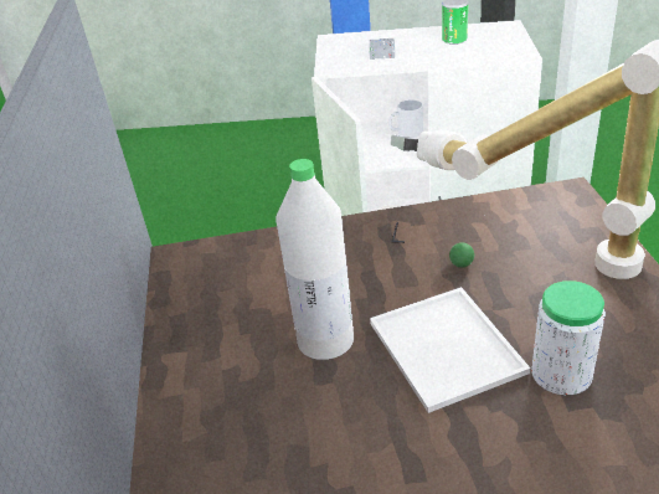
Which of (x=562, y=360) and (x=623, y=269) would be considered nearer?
(x=562, y=360)

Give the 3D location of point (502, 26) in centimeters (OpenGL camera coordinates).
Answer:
(51.3, 65.5, -208.8)

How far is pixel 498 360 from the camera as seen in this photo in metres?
1.02

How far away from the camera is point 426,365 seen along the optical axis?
1024 mm

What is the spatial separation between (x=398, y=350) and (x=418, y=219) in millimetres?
352

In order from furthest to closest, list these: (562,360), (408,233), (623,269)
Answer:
(408,233), (623,269), (562,360)

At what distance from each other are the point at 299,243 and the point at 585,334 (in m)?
0.39

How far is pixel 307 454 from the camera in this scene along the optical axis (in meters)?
0.92

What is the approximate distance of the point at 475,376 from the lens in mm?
996

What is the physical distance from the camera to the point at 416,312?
1.12 meters

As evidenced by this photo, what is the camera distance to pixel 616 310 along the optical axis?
3.539 feet

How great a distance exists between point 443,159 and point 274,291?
0.38m

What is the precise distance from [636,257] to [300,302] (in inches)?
21.90

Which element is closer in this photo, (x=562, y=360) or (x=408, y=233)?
(x=562, y=360)

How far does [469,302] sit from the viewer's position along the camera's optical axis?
111.1cm

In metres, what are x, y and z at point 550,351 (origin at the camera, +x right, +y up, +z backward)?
(0.293, -0.139, -0.917)

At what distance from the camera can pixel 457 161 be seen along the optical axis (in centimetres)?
119.3

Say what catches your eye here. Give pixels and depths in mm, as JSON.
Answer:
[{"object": "bottle", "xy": [315, 266], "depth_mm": 952}, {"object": "jar", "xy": [567, 336], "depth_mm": 886}, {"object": "ball", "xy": [462, 255], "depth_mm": 1173}, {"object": "tray", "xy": [448, 349], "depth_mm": 1045}]
